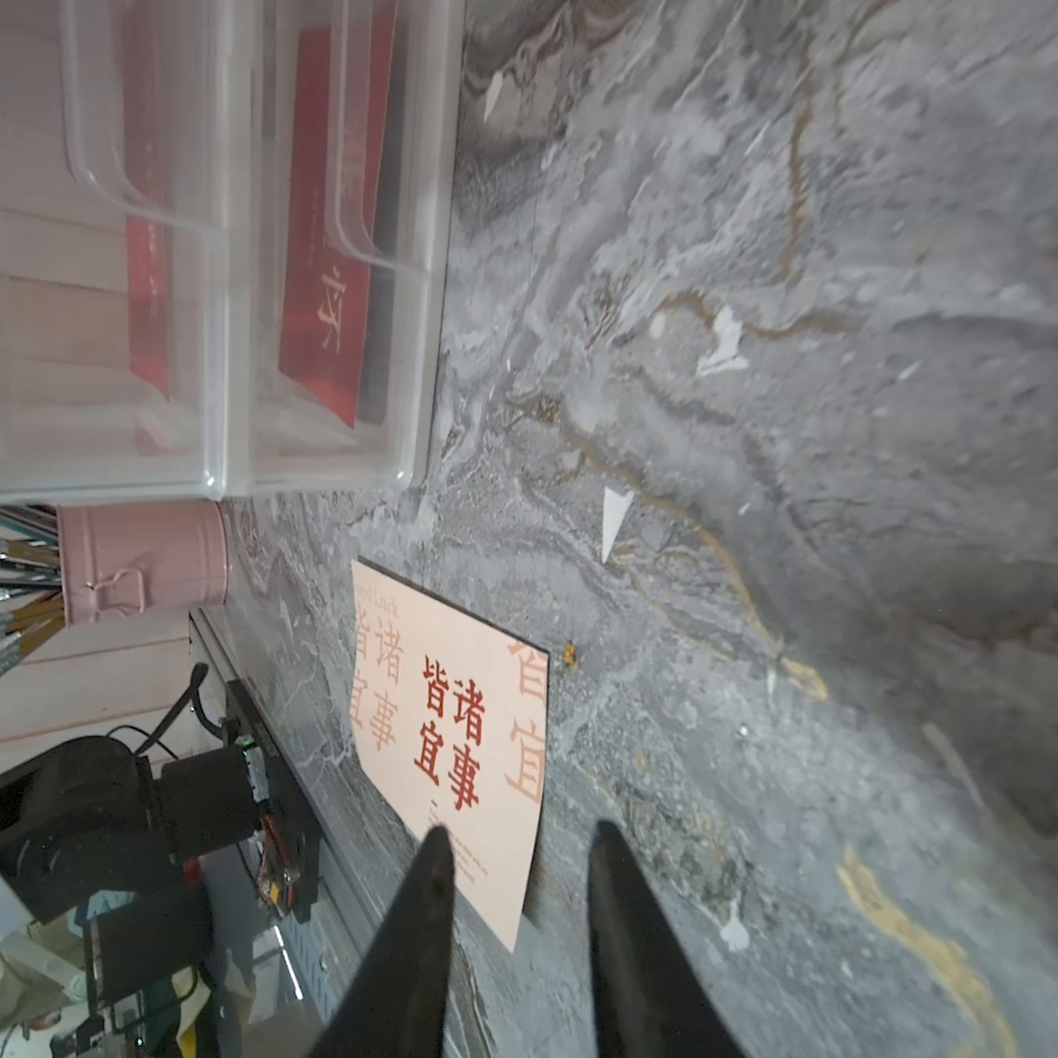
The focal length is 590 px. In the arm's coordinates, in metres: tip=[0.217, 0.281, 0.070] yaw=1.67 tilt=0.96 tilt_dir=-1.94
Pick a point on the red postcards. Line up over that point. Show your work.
Red postcards: pixel (323, 239)
Spot straight below the gripper: (740, 753)
Offset right in the picture ~ -0.132 m
Offset up in the picture ~ 0.128 m
Picture right, in the arm's axes = (cos(yaw), sin(yaw)) = (cos(1.67), sin(1.67)) = (-0.099, 0.995)
Picture up, in the arm's axes = (-sin(yaw), cos(yaw)) = (-0.995, -0.099)
Move = offset right * picture right + offset up * picture up = -0.132 * (-0.099, 0.995) + 0.128 * (-0.995, -0.099) = (-0.114, -0.144) m
Target = tip + move = (0.217, 0.281) + (-0.114, -0.144) = (0.103, 0.137) m
Distance to move = sqrt((-0.114)**2 + (-0.144)**2) = 0.184 m
Lined up before the move (within 0.02 m)? 0.184 >= 0.02, so no
